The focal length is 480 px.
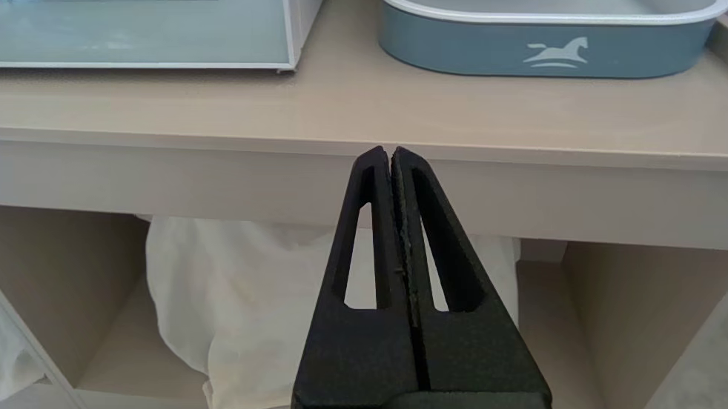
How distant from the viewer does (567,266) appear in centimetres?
91.4

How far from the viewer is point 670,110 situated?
0.421 m

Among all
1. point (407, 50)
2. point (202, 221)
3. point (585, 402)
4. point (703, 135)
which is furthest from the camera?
point (585, 402)

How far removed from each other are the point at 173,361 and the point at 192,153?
0.505m

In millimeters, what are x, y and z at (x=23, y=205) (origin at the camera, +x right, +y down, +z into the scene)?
(-348, 1, 480)

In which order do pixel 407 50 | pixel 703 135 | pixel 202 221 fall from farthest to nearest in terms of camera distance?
pixel 202 221 → pixel 407 50 → pixel 703 135

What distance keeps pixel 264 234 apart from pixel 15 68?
1.065 ft

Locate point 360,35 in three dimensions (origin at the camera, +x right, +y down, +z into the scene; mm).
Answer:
(-4, -198, 555)

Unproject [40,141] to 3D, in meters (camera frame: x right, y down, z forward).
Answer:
(-0.285, -0.056, 0.412)

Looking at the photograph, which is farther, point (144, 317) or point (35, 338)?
point (144, 317)

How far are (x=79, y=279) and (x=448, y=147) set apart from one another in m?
0.649

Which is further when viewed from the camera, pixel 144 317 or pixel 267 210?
pixel 144 317

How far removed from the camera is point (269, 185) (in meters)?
0.426

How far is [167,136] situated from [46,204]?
180 millimetres

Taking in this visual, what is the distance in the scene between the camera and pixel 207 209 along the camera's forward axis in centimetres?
45.6

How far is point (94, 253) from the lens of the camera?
30.66 inches

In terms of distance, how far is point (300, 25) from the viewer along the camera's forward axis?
17.87 inches

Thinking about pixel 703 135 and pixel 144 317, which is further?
pixel 144 317

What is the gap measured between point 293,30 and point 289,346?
0.456 metres

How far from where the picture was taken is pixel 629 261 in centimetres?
69.0

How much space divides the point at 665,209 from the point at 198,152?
1.321 feet

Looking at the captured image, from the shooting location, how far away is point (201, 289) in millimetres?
683

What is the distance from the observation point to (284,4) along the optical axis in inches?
16.33
